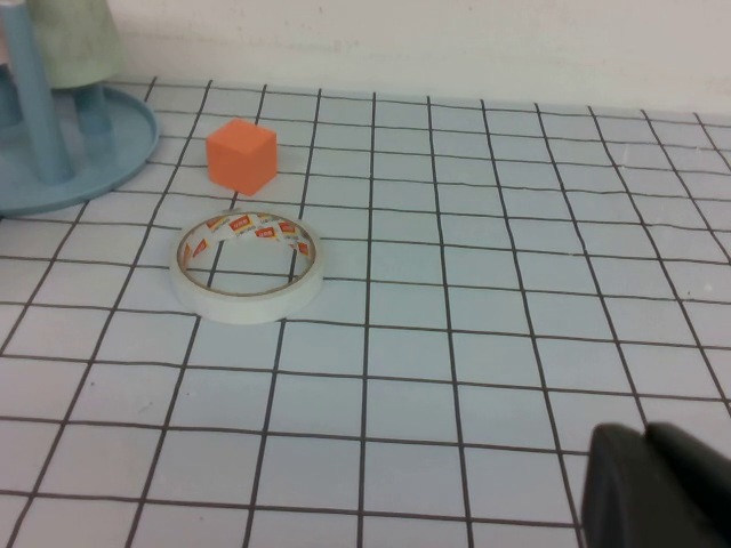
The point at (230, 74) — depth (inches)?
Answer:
24.9 inches
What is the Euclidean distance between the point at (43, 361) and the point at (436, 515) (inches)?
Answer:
8.6 inches
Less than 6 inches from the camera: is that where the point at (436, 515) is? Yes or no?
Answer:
no
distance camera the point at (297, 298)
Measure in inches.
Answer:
16.1 inches
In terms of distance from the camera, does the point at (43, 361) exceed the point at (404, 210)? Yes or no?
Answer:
no
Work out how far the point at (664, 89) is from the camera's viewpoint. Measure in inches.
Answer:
25.3 inches
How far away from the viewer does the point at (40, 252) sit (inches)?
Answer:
17.2 inches
